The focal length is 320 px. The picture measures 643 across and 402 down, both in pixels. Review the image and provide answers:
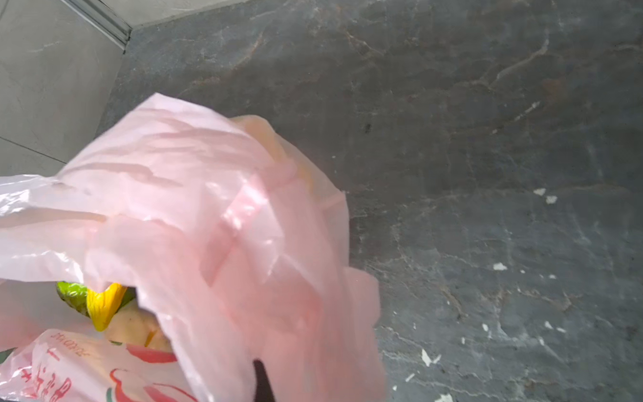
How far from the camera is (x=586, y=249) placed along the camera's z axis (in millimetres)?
239

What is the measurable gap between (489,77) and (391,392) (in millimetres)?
236

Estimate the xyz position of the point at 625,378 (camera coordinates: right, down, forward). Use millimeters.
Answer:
(158, 89, 220)

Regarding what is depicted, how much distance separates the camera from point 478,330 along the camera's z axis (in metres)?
0.246

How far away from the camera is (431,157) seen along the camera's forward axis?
0.285 metres

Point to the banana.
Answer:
[103, 303]

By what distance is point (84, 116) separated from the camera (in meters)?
0.567

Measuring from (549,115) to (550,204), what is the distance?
0.198 feet

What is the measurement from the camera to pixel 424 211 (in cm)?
27.6

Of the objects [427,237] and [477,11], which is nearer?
[427,237]

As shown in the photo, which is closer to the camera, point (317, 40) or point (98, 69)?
point (317, 40)

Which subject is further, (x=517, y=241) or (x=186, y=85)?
(x=186, y=85)

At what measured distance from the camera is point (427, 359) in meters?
0.251

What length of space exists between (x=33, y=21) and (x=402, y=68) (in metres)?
0.627

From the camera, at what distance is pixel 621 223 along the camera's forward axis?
23.7 centimetres

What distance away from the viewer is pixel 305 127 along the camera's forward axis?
338 mm

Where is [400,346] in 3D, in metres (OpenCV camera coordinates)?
(0.054, 0.100, 0.259)

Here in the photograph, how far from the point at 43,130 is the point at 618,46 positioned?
756mm
